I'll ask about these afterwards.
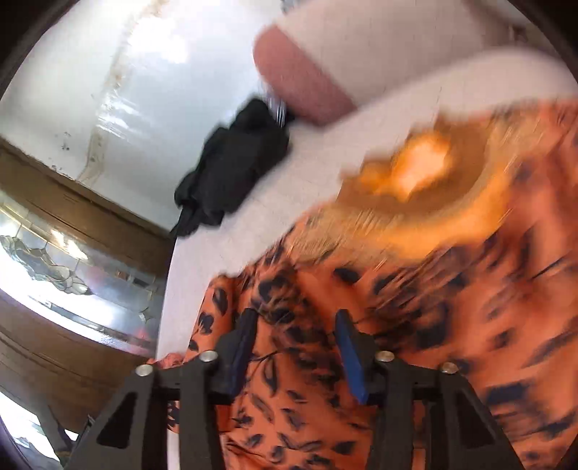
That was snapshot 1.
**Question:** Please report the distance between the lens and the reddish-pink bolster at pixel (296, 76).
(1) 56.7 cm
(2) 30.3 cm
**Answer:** 2

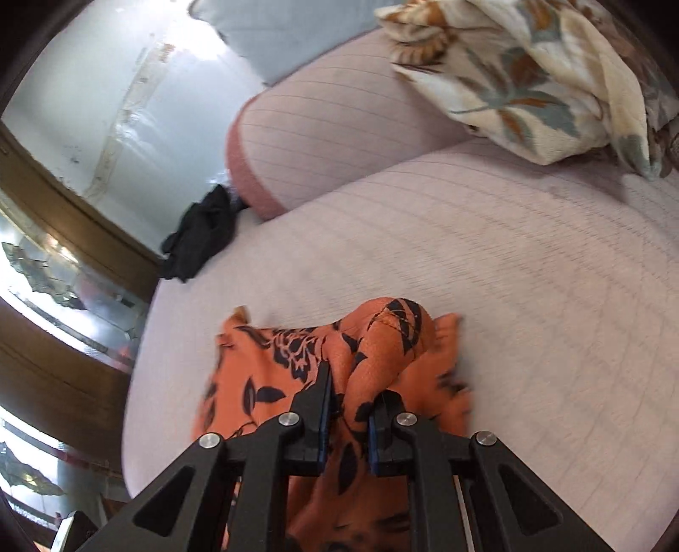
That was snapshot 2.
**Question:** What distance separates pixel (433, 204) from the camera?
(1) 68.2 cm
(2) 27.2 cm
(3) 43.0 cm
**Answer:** 2

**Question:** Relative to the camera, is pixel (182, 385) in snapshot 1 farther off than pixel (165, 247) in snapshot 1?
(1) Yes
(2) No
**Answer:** 2

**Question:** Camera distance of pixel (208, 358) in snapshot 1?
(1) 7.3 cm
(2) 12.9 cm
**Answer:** 1

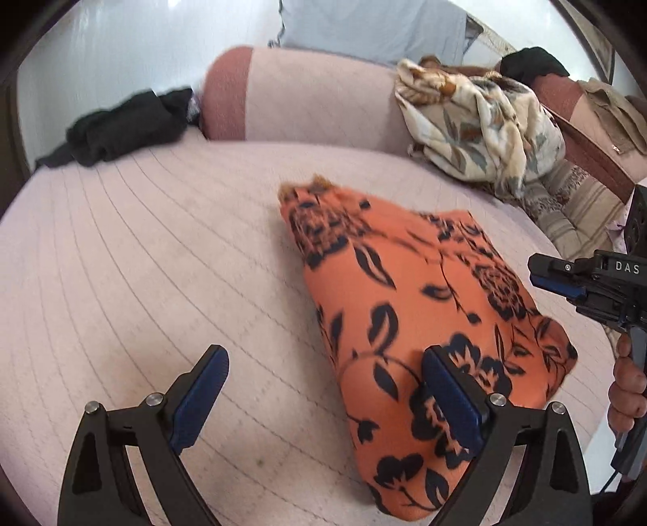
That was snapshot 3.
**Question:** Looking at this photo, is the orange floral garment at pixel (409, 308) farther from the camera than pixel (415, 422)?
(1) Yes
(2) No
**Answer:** 1

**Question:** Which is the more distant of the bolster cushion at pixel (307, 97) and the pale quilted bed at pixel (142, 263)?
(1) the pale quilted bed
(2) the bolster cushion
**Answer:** 2

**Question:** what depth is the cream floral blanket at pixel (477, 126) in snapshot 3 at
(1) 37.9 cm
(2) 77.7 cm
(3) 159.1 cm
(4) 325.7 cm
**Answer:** 1

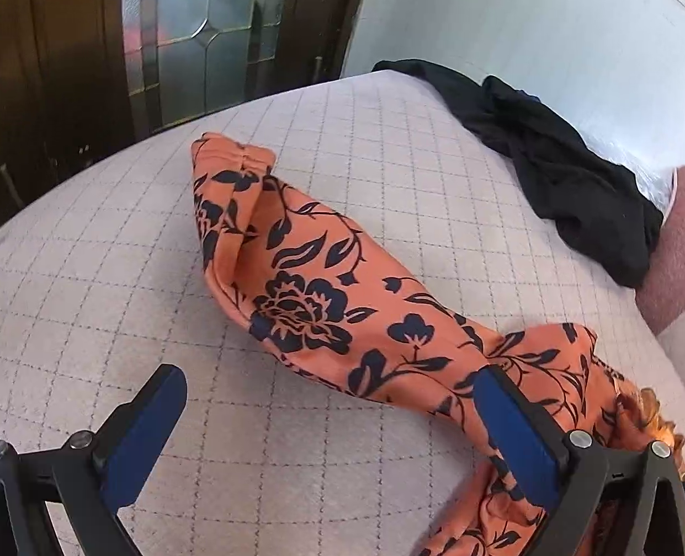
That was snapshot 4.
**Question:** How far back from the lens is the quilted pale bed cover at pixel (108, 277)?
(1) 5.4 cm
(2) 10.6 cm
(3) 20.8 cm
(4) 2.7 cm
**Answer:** 3

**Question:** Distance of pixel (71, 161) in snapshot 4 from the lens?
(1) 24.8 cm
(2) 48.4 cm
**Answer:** 2

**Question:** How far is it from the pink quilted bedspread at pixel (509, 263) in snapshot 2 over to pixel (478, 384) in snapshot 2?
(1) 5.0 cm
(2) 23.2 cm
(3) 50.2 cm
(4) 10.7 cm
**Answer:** 4

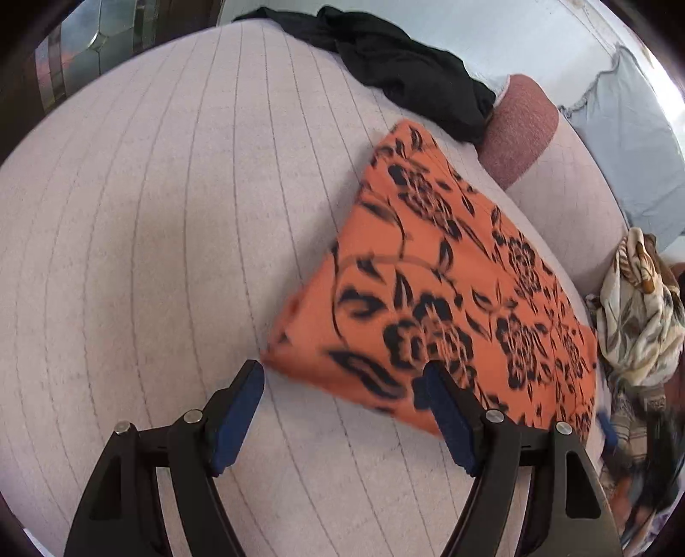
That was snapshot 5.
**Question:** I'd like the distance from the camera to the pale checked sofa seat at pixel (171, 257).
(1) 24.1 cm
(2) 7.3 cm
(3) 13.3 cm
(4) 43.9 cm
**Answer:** 3

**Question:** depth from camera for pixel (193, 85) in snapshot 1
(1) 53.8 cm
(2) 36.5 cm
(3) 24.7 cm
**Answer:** 1

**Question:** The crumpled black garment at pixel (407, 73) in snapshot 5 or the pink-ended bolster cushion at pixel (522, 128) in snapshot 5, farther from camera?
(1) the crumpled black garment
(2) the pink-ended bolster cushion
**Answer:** 2

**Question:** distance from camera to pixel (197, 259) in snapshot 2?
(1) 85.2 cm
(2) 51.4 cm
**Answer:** 2

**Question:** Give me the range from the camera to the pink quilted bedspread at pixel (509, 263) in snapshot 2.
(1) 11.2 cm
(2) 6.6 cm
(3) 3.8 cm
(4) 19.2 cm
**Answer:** 4

